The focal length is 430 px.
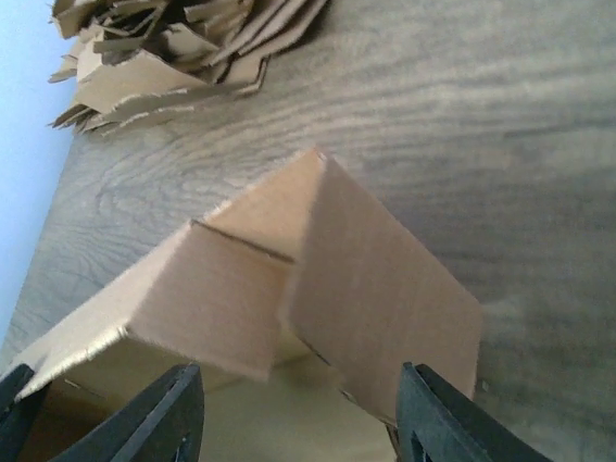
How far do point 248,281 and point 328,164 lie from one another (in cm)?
4.8

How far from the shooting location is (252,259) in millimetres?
140

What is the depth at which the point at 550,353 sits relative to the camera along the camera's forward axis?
14.6 cm

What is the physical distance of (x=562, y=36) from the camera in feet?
0.577

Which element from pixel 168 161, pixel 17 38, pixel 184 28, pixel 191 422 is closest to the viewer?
pixel 191 422

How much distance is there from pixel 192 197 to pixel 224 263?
22.9 cm

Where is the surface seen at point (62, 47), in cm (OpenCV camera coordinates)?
(-42.4, -31.7, 71.4)

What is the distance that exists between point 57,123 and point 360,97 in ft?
1.782

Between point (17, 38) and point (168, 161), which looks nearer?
point (168, 161)

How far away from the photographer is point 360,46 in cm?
26.0

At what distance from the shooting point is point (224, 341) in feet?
0.382

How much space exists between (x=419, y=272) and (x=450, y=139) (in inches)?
3.48

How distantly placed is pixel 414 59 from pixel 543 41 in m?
0.064

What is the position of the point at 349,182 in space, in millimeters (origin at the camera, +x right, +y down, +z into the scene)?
(11, -13, 115)

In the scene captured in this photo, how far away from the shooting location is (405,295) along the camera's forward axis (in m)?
0.129

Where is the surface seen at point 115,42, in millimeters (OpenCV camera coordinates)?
(-159, -155, 343)

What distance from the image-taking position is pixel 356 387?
11.0 centimetres

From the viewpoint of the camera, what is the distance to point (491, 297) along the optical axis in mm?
164

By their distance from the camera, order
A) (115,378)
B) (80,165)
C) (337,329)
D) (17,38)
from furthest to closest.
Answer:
(17,38) > (80,165) > (115,378) > (337,329)

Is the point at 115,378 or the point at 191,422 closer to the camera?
the point at 191,422

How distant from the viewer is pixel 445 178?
0.193 m

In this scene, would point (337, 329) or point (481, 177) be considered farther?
point (481, 177)

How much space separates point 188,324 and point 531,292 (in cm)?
12.1
